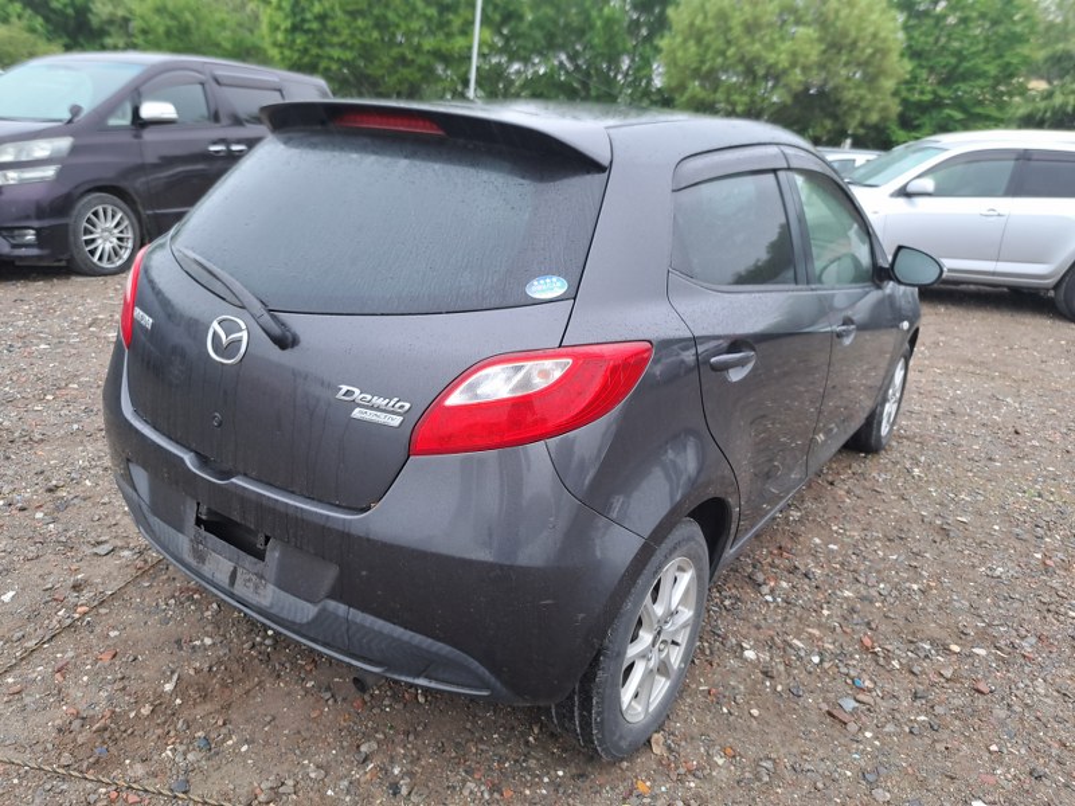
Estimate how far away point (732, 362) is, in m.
1.575
